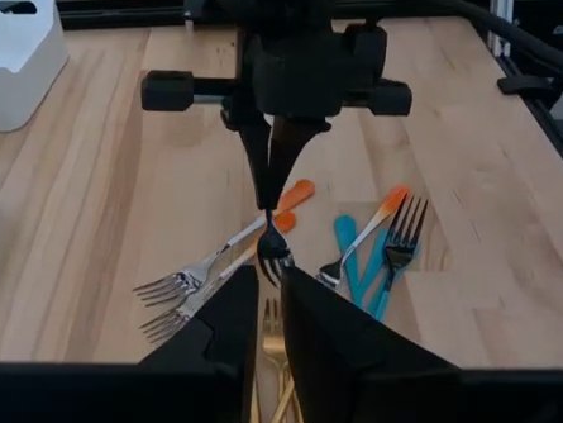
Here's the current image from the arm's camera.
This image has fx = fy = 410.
### In the camera image, the orange-handled fork at pixel 176,285 is present on which side of the dark fork at pixel 406,222: right or left?
Left.

### One person says the orange-handled fork at pixel 176,285 is left of the dark fork at pixel 406,222 in the camera view; another says right. Which word did the mistaken person use: right or left?
Right.

### If y grows downward from the top of the photo, does the orange-handled fork at pixel 176,285 have a smaller y than the orange handle at pixel 303,189?
No.

